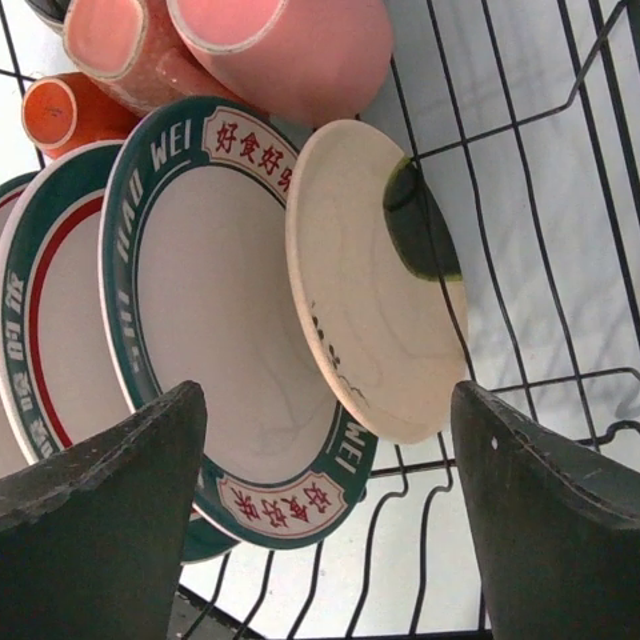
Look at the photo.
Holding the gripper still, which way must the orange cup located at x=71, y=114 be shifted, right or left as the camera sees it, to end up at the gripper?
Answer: Right.
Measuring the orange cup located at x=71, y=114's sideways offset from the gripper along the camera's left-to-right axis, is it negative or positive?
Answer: Negative.
